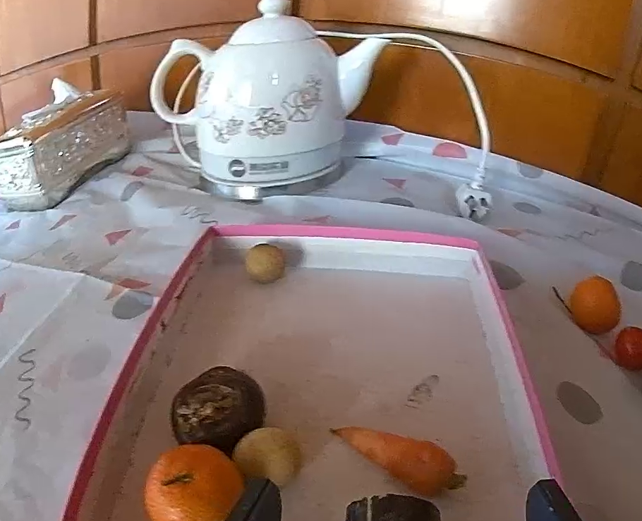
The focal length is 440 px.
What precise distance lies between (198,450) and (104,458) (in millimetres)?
51

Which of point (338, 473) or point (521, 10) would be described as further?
point (521, 10)

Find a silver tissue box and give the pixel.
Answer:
(57, 148)

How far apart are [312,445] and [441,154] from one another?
0.37m

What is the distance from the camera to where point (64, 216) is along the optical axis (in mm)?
411

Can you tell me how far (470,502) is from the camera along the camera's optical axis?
0.15 m

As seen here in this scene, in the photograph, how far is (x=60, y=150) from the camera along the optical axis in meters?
0.43

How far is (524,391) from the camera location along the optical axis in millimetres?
172

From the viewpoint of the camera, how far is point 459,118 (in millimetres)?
470

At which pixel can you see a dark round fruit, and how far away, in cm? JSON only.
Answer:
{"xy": [217, 407], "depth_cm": 17.0}

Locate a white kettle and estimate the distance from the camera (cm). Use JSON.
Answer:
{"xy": [265, 102], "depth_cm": 35.9}

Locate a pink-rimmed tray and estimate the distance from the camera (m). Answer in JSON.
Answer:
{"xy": [509, 345], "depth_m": 0.198}

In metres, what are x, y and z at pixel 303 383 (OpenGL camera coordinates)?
(-0.009, -0.060, -0.209)

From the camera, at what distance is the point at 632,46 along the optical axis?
343 mm

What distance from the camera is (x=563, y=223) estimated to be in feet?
1.28

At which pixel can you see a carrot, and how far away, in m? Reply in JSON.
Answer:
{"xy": [399, 457], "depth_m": 0.157}

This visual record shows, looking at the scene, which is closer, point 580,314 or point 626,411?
point 626,411

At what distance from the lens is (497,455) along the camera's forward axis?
17.0 centimetres

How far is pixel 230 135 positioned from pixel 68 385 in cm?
24.8

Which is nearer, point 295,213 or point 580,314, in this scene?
point 580,314

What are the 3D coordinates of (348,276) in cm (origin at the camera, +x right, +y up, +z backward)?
(1.8, -1.0, -28.9)
